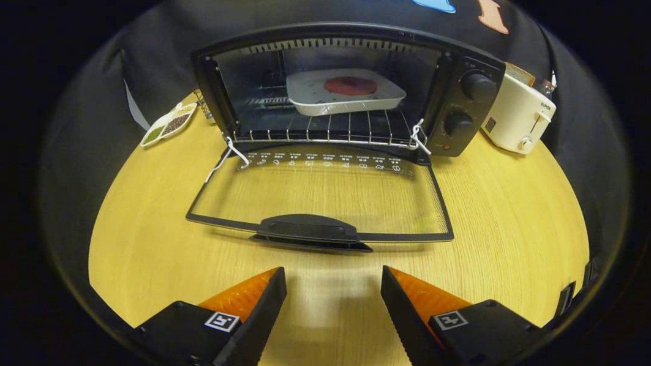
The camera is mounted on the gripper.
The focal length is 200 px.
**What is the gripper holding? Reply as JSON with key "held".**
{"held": null}

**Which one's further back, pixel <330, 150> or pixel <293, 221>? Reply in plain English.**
As for pixel <330, 150> and pixel <293, 221>, the farther away is pixel <330, 150>.

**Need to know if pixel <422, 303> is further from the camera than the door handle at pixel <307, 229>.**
no

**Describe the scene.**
A black toaster oven with its glass door open sits on a light wood-grain table, with a white dish holding something round and red inside. A white divided dish is on the left and a white toaster-like appliance is on the right. Two black and orange gripper fingers are open in the foreground, and the background is dark.

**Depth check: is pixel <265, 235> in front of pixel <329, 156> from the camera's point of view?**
yes

